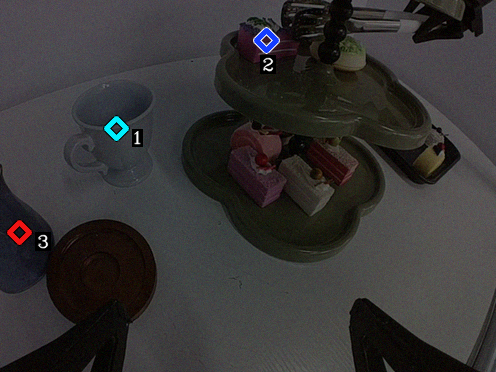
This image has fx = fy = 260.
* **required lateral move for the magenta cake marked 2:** right
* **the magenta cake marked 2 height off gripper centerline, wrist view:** up: 11.4 cm
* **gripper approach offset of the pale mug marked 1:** 14.8 cm
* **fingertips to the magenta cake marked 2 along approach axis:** 21.0 cm
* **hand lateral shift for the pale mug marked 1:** left: 10.9 cm
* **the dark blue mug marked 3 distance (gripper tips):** 21.1 cm
